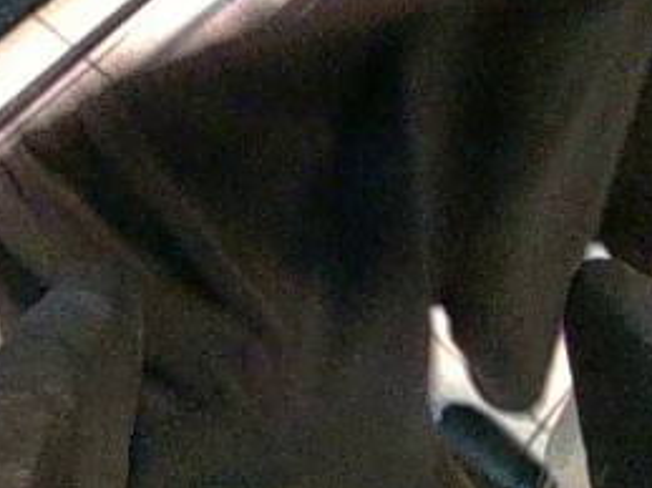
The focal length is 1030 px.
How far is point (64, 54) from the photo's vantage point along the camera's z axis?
985 millimetres

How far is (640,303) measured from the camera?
92 millimetres

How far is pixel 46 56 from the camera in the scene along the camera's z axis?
98.4cm

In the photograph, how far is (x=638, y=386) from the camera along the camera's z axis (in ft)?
0.288

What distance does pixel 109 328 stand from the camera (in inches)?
3.47

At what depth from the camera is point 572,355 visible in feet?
0.342
